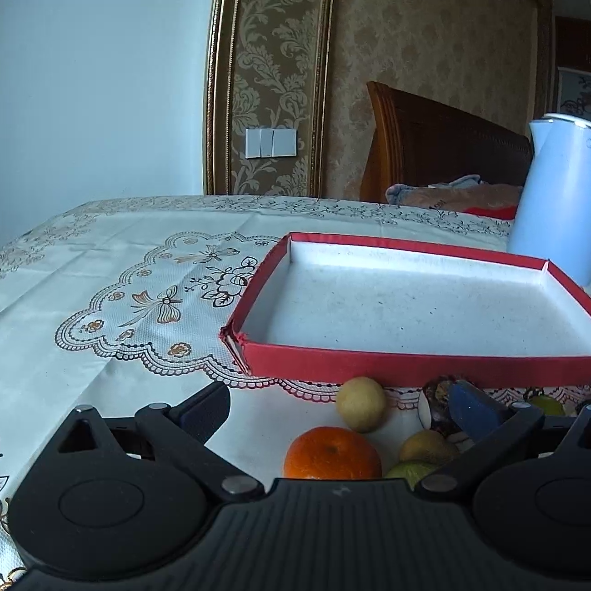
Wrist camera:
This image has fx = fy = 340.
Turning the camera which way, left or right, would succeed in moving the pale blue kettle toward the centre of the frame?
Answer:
right
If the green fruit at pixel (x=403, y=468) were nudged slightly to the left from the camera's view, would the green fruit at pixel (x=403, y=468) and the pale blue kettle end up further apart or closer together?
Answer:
further apart
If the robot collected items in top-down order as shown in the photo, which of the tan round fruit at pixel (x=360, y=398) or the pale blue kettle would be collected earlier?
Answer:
the pale blue kettle
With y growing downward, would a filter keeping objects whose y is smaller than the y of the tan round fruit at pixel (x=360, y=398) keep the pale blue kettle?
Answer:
yes
